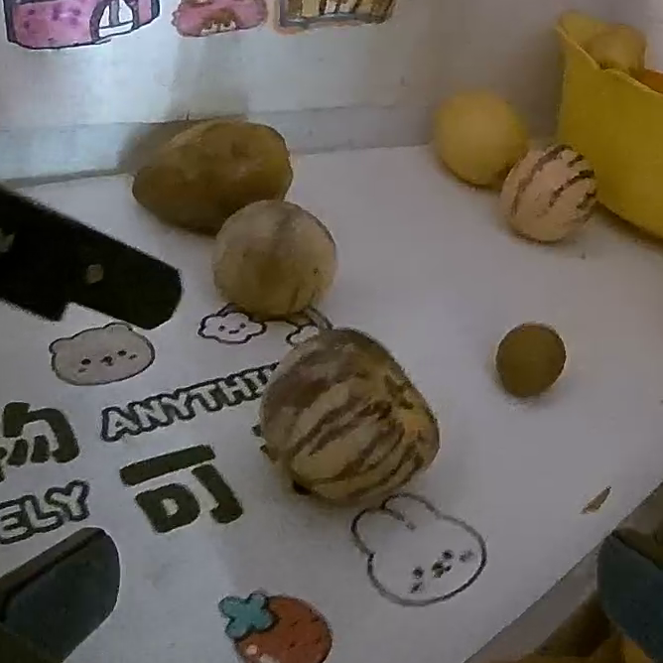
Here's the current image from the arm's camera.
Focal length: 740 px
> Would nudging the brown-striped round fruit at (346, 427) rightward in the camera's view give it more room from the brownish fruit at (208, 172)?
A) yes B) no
A
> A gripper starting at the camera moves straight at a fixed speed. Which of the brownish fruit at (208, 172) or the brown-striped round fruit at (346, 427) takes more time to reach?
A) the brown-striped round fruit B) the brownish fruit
B
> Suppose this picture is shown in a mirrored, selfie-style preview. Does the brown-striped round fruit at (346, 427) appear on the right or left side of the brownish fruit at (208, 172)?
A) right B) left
B
